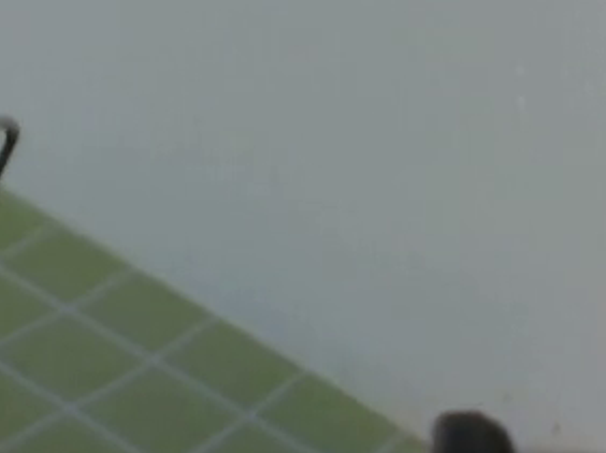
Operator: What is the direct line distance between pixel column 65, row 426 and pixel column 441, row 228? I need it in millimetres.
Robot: 141 millimetres
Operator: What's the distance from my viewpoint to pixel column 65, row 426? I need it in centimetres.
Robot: 43.6 centimetres
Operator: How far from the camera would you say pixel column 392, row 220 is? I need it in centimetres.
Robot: 45.6 centimetres
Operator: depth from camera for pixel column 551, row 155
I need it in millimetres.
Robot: 404 millimetres
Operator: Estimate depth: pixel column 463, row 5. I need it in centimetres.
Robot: 41.1 centimetres
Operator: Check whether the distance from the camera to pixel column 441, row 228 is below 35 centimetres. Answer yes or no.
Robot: no
